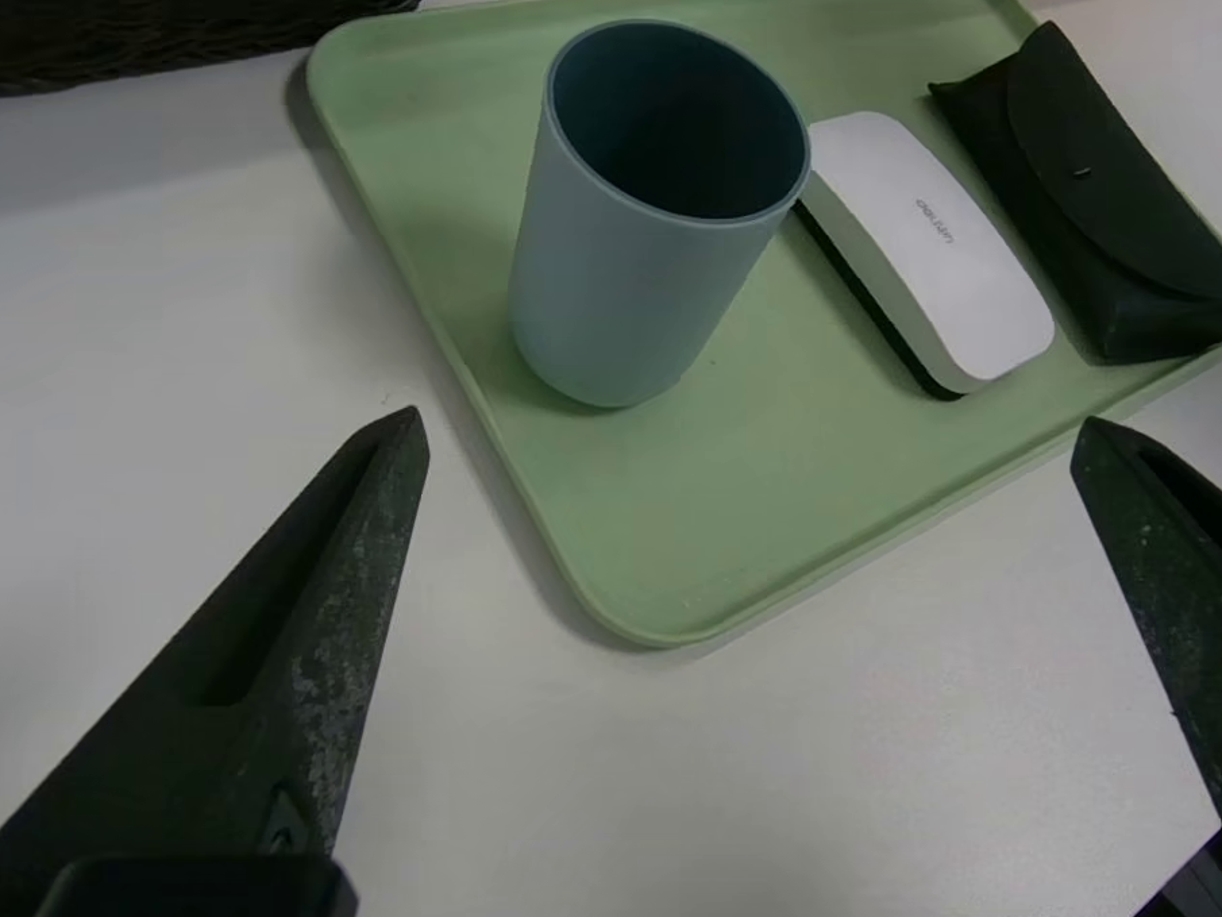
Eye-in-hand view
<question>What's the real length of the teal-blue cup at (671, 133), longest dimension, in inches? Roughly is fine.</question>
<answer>around 4 in</answer>
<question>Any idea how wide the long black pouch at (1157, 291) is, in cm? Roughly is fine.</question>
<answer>around 7 cm</answer>
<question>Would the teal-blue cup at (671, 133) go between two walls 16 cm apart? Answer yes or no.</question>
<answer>yes</answer>
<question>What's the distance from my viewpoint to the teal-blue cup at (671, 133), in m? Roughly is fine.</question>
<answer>around 0.26 m</answer>
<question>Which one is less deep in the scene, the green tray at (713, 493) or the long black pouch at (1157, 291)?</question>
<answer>the green tray</answer>
